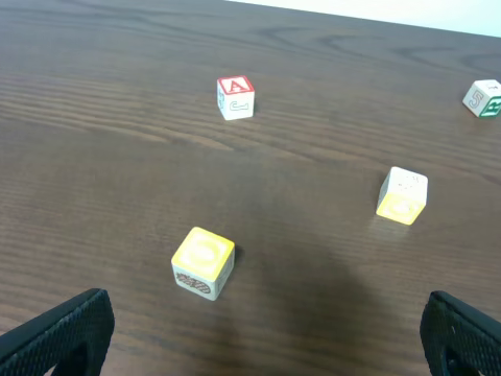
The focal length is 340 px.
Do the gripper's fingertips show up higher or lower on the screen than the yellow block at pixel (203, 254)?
Lower
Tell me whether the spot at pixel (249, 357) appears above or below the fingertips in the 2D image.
Below
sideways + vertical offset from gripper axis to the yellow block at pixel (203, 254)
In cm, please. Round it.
4 cm to the left, 5 cm down
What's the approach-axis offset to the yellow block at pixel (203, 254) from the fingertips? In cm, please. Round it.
About 10 cm
